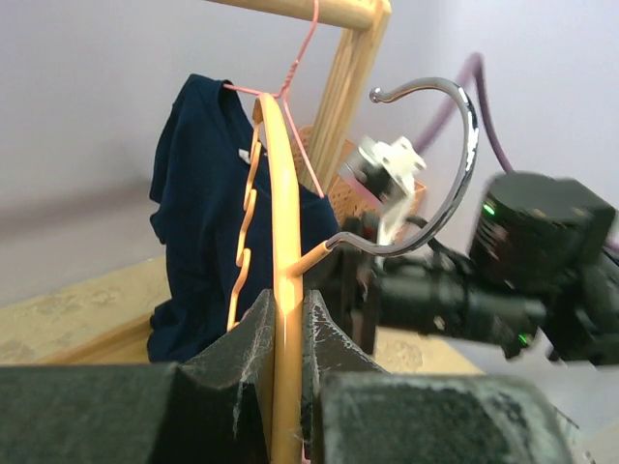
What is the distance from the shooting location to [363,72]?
436 millimetres

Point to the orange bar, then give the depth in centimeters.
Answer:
[283,319], 11.8 centimeters

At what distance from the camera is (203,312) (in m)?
0.611

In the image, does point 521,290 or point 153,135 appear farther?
point 153,135

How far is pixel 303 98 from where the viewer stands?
2.885 feet

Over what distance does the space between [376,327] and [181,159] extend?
1.259 ft

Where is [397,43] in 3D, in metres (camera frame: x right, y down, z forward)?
(0.176, -0.406, 0.788)

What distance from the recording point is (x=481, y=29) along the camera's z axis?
679 millimetres

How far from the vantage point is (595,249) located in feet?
0.725

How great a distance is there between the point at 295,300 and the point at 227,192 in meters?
0.377

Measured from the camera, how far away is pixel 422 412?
0.031 meters

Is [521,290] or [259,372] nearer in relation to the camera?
[259,372]

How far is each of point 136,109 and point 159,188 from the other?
15.4 cm

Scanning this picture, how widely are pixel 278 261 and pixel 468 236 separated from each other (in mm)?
745

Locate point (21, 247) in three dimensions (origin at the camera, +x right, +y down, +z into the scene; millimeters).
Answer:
(-470, 20, 597)

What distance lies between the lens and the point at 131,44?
553 millimetres

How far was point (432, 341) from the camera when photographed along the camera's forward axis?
0.841 metres

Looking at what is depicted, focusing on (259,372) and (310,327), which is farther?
(310,327)
